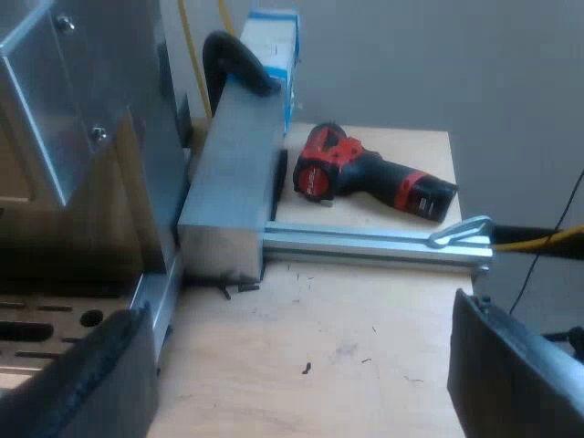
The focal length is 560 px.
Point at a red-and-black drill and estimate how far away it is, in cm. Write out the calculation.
Pixel: (335, 164)
Opposite edges: (302, 151), (440, 221)
Apparent span = sqrt((440 - 302)**2 + (221 - 151)**2) = 155 px
Real span ~ 18.1 cm
Distance = focal length * real span / apparent span = 560 * 18.1 / 155 = 65.4 cm
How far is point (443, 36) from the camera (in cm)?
124.9
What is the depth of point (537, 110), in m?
1.351
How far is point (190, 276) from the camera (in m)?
0.587
